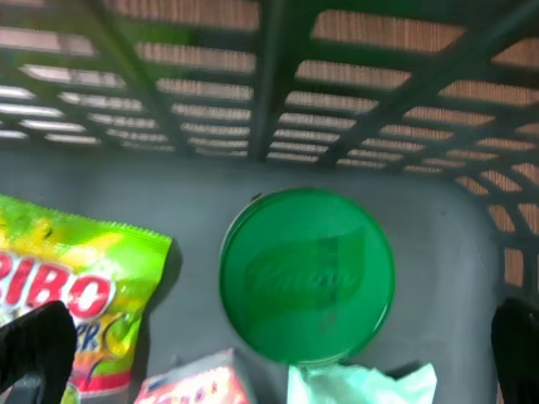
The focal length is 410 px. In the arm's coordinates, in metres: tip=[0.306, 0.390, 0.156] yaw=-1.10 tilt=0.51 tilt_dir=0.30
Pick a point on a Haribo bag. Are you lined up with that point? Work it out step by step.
Haribo bag: at (3, 285)
Spot straight below the gripper: (270, 279)
Gap right in the image ≈ -0.125 m
Gap up in the image ≈ -0.014 m
Image right, in the arm's axes = (cos(yaw), sin(yaw)) = (cos(-1.10), sin(-1.10)) = (0.454, -0.891)
Image up, in the arm's axes = (-sin(yaw), cos(yaw)) = (0.891, 0.454)
Move = gap right · image right + gap up · image up = -0.125 · (0.454, -0.891) + (-0.014) · (0.891, 0.454) = (-0.069, 0.105) m
Goal = tip + move = (0.306, 0.390) + (-0.069, 0.105) = (0.237, 0.495) m
Distance to move = √((-0.069)² + 0.105²) = 0.126 m
Lined up (within 0.02 m)? 0.126 ≥ 0.02, so no
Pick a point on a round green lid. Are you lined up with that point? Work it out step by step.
Round green lid: at (305, 274)
Spot straight below the gripper: (270, 279)
Gap right in the image ≈ 0.013 m
Gap up in the image ≈ 0.002 m
Image right, in the arm's axes = (cos(yaw), sin(yaw)) = (cos(-1.10), sin(-1.10)) = (0.454, -0.891)
Image up, in the arm's axes = (-sin(yaw), cos(yaw)) = (0.891, 0.454)
Move = gap right · image right + gap up · image up = 0.013 · (0.454, -0.891) + 0.002 · (0.891, 0.454) = (0.008, -0.011) m
Goal = tip + move = (0.306, 0.390) + (0.008, -0.011) = (0.314, 0.379) m
Distance to move = √(0.008² + (-0.011)²) = 0.014 m
Lined up (within 0.02 m)? 0.014 < 0.02, so yes
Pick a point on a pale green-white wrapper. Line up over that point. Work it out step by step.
Pale green-white wrapper: at (367, 384)
Spot straight below the gripper: (270, 279)
Gap right in the image ≈ 0.057 m
Gap up in the image ≈ -0.069 m
Image right, in the arm's axes = (cos(yaw), sin(yaw)) = (cos(-1.10), sin(-1.10)) = (0.454, -0.891)
Image up, in the arm's axes = (-sin(yaw), cos(yaw)) = (0.891, 0.454)
Move = gap right · image right + gap up · image up = 0.057 · (0.454, -0.891) + (-0.069) · (0.891, 0.454) = (-0.036, -0.082) m
Goal = tip + move = (0.306, 0.390) + (-0.036, -0.082) = (0.270, 0.308) m
Distance to move = √((-0.036)² + (-0.082)²) = 0.090 m
Lined up before moving (within 0.02 m)? 0.090 ≥ 0.02, so no
